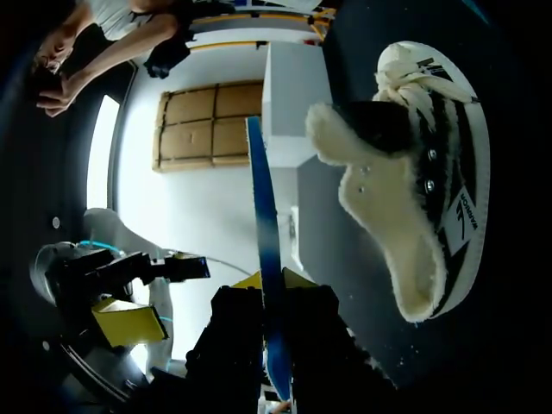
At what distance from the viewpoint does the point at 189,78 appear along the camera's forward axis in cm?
143.4

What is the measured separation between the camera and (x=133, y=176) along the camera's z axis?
147.1cm

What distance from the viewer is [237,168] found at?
1536mm

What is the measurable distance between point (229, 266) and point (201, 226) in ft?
1.474

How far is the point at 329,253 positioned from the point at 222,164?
1.235 metres

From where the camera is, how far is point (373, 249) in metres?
0.244

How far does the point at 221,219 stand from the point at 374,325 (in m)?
1.489

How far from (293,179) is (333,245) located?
4.078ft

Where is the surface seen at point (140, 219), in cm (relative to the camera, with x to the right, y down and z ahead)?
(-139.2, 15.9, 149.9)

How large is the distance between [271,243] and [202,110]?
5.441 feet

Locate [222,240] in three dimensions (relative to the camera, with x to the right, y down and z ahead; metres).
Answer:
(-0.476, 0.324, 1.564)

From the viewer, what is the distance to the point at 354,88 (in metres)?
0.256

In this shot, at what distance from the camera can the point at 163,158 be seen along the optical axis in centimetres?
136.2

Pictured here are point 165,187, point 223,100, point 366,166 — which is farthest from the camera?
point 165,187

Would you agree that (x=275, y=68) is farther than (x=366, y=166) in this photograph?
Yes

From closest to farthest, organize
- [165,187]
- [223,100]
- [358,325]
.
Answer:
1. [358,325]
2. [223,100]
3. [165,187]

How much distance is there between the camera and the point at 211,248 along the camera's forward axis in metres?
1.558

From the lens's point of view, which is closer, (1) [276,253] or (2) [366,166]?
(1) [276,253]

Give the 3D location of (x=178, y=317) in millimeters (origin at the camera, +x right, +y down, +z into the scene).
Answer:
(-1074, 1269, 1533)

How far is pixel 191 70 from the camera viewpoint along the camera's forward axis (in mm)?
1427

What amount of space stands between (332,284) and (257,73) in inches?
72.76

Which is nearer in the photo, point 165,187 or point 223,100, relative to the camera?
point 223,100

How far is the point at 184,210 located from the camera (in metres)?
1.523
